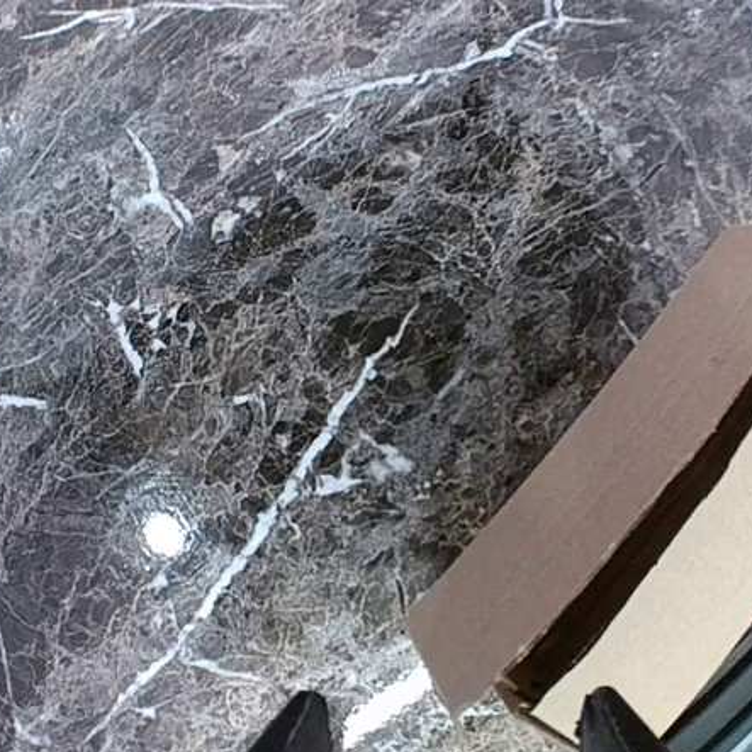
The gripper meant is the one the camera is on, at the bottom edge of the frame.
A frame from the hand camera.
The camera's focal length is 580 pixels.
[request] The box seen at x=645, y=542: nearer than 20 cm to the end effector's fingertips?
[reply] yes
